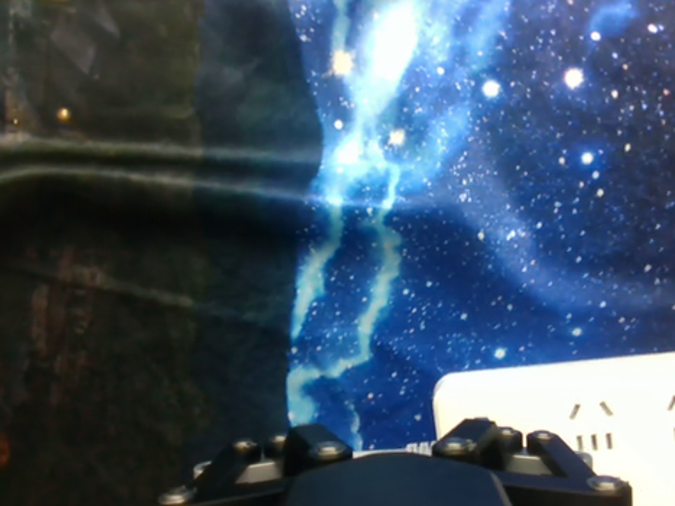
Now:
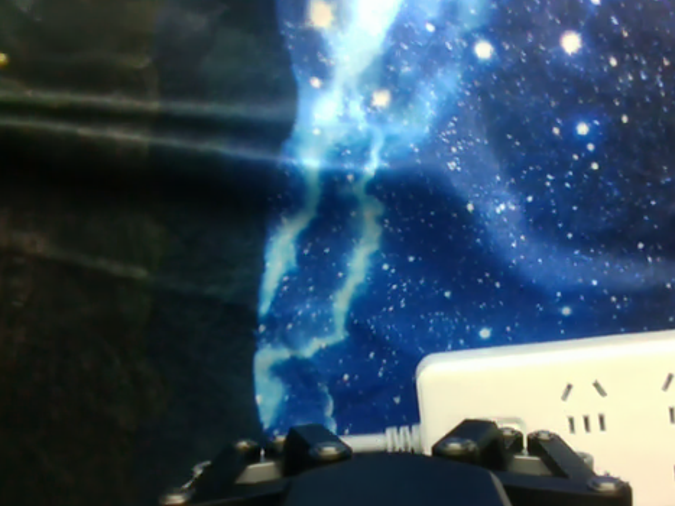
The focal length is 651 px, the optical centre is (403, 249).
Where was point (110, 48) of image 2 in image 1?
[158, 102]
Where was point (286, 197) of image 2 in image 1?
[313, 230]
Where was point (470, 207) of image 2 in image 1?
[481, 235]
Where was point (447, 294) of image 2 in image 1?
[463, 316]
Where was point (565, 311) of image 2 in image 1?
[576, 332]
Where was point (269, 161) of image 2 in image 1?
[298, 198]
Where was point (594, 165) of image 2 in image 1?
[600, 192]
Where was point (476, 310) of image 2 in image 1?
[491, 331]
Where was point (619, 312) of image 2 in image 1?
[628, 333]
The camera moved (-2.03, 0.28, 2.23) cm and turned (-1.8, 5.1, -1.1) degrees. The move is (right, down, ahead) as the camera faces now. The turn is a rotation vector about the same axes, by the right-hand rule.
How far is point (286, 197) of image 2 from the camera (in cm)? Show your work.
In image 1: (313, 230)
Lens distortion: small
With the camera's turn undone = (313, 230) rotated by (1.8, -5.1, 1.1) degrees = (253, 207)
Disparity in x = 253 - 286 = -33 px
Pixels from centre = 253 - 403 = -150 px
Depth = (focal length · move right - pixels from centre · move ahead) / disparity = (651 · (-2.03) - (-150) · 2.23) / (-33) = (-1321.53 - (-334.5)) / (-33) = -987.03 / (-33) = 29.9 cm
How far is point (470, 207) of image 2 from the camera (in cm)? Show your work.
In image 1: (481, 235)
Lens distortion: small
With the camera's turn undone = (481, 235) rotated by (1.8, -5.1, 1.1) degrees = (423, 216)
Disparity in x = 423 - 470 = -47 px
Pixels from centre = 423 - 403 = 20 px
Depth = (focal length · move right - pixels from centre · move ahead) / disparity = (651 · (-2.03) - 20 · 2.23) / (-47) = (-1321.53 - 44.6) / (-47) = -1366.13 / (-47) = 29.1 cm
